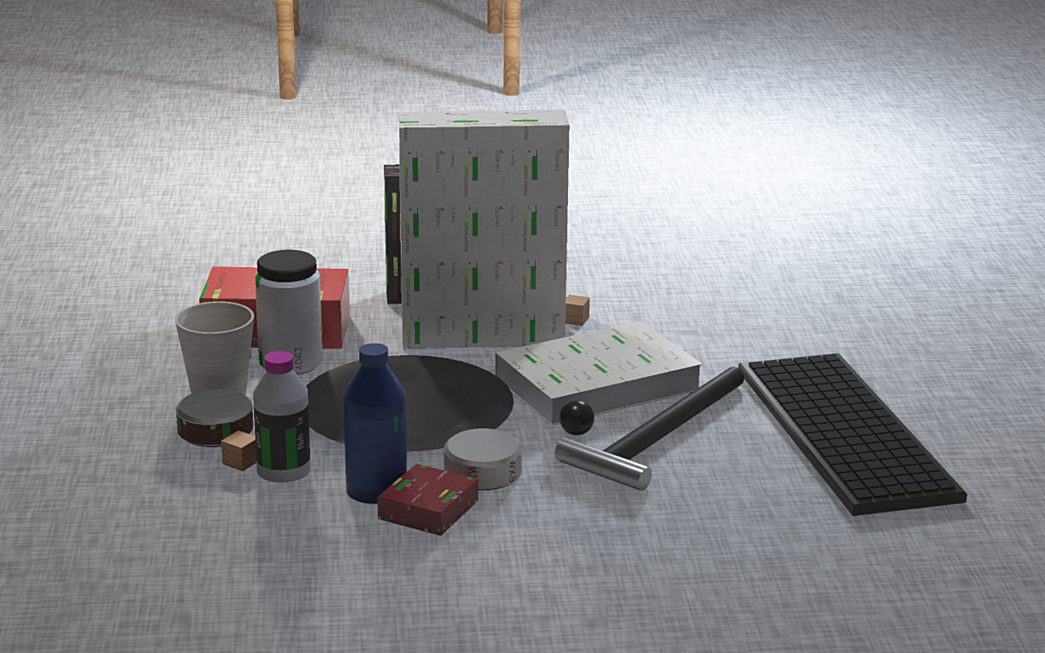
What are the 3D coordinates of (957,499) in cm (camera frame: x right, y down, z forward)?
(46.1, 18.3, 209.4)

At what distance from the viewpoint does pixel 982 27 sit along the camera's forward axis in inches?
149.27

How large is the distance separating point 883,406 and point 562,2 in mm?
1834

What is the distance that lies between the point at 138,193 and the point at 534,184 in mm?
808

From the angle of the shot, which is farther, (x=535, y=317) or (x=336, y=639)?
(x=535, y=317)

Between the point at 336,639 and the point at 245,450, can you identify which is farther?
the point at 245,450

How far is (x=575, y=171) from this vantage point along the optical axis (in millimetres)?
3027

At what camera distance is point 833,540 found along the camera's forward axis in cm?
202.6

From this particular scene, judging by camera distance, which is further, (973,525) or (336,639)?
(973,525)

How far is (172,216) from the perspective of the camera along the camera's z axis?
111.69 inches

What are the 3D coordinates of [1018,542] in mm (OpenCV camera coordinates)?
(509, 222, 2027)

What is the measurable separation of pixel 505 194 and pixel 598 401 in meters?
0.280

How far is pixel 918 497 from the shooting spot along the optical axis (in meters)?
2.082

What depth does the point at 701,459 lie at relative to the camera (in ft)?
7.160

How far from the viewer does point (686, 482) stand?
84.03 inches

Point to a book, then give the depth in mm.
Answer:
[598, 370], 2306 mm

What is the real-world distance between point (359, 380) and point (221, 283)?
0.467 meters

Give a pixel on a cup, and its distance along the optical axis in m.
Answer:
(215,344), 2.245 m

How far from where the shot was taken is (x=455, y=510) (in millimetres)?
2043
